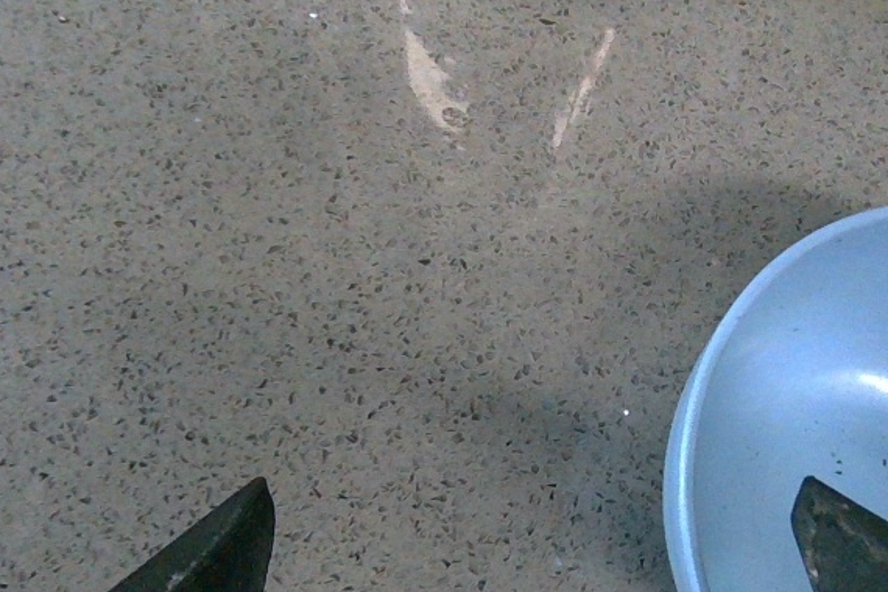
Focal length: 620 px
1. In the approach direction, what's the distance between the fingertips and the blue bowl at 831,376 (m)?
Around 0.074 metres.
2. Left or right: which way must the jaws travel to line up with the blue bowl at 831,376?
Right.
